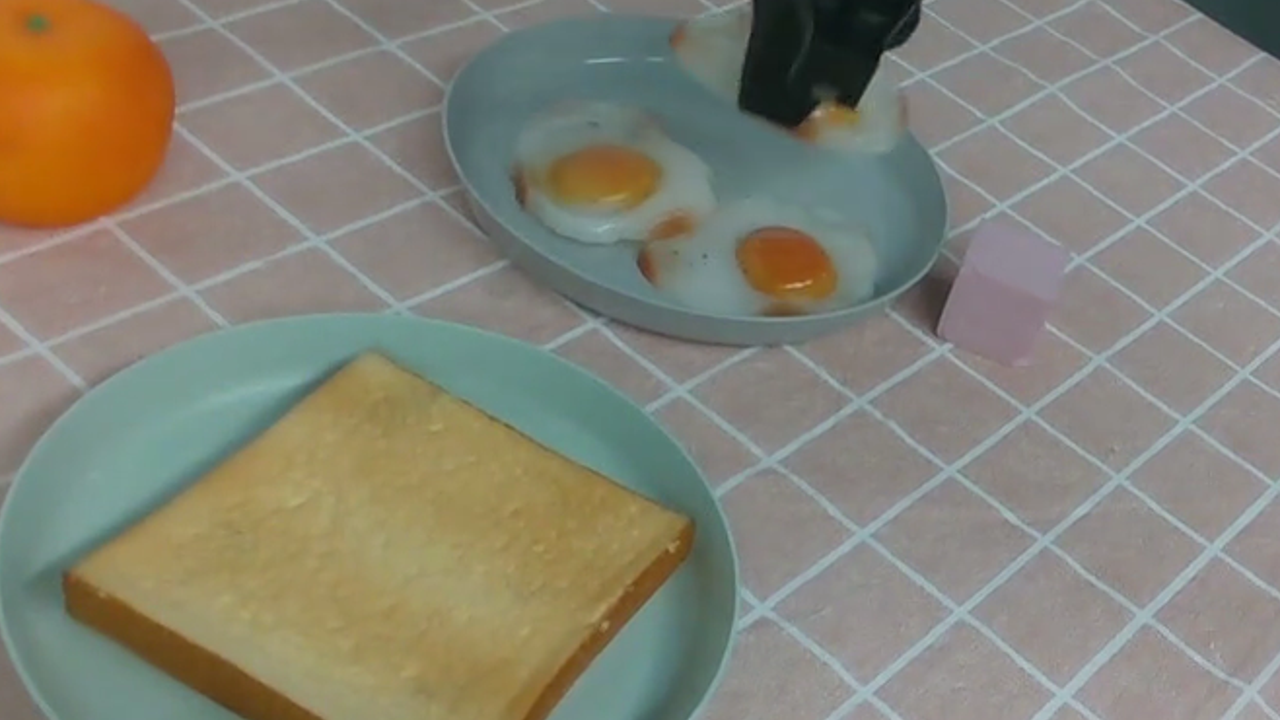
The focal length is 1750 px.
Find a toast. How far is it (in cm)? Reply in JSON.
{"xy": [380, 586], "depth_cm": 46.7}
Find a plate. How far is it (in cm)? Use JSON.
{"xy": [164, 421], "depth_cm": 52.1}
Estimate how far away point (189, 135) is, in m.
0.640
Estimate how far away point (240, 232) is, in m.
0.611
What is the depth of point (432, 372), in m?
0.558
